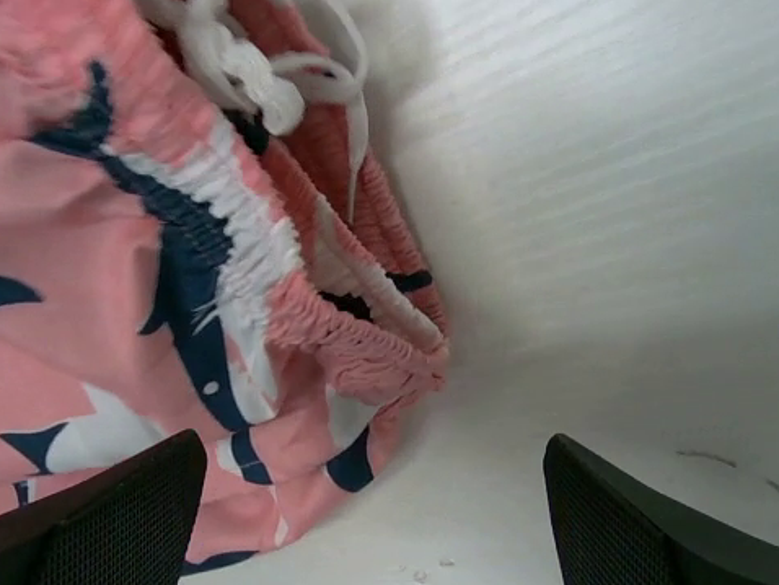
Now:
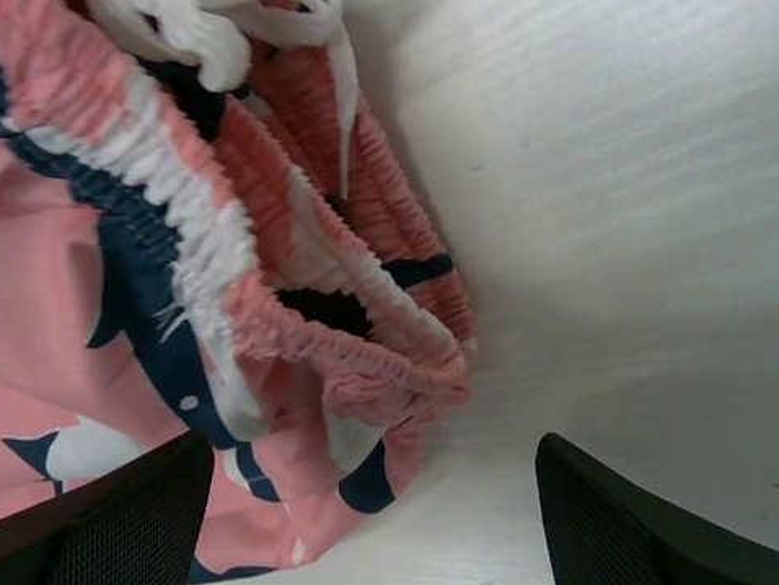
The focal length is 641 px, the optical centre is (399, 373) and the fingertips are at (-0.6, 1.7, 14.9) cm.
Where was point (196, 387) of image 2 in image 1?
[218, 374]
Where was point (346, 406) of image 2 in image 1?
[350, 388]
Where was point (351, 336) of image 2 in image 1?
[370, 324]
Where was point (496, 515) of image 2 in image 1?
[457, 494]
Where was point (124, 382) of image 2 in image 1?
[163, 366]
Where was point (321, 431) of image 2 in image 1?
[322, 412]
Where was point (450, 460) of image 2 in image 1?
[418, 446]
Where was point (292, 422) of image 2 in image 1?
[292, 408]
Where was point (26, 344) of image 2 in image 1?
[83, 331]
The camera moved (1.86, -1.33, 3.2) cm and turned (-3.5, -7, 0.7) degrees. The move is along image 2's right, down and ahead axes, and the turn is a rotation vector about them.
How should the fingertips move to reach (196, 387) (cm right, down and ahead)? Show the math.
Same point in image 1: (218, 374)
Lens distortion: small
Without the rotation = (218, 374) rotated by (3.5, 7, -0.7) degrees = (300, 337)
Shift in x = 300 - 196 = 104 px
Pixels from centre = 300 - 399 = -99 px
Depth = (focal length · move right - pixels from centre · move ahead) / shift = (641 · 1.86 - (-99) · 3.2) / 104 = (1192.26 - (-316.8)) / 104 = 1509.06 / 104 = 14.5 cm
Right of the camera = (x - centre x) · depth / focal length = (196 - 399) · 14.5 / 641 = -4.6 cm
Down from the camera = (y - centre y) · depth / focal length = (387 - 373) · 14.5 / 641 = 0.3 cm
From the fingertips = (right, down, depth) - fingertips = (-4.6, 0.3, 14.5) - (-0.6, 1.7, 14.9) = (-4.0, -1.4, -0.4) cm
Between the fingers? maybe
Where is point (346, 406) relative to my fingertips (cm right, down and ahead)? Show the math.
Same point in image 1: (350, 388)
Lens distortion: small
Without the rotation = (350, 388) rotated by (3.5, 7, -0.7) degrees = (428, 349)
Shift in x = 428 - 346 = 82 px
Pixels from centre = 428 - 399 = 29 px
Depth = (focal length · move right - pixels from centre · move ahead) / shift = (641 · 1.86 - 29 · 3.2) / 82 = (1192.26 - 92.8) / 82 = 1099.46 / 82 = 13.4 cm
Right of the camera = (x - centre x) · depth / focal length = (346 - 399) · 13.4 / 641 = -1.1 cm
Down from the camera = (y - centre y) · depth / focal length = (406 - 373) · 13.4 / 641 = 0.7 cm
From the fingertips = (right, down, depth) - fingertips = (-1.1, 0.7, 13.4) - (-0.6, 1.7, 14.9) = (-0.5, -1.0, -1.5) cm
Between the fingers? maybe
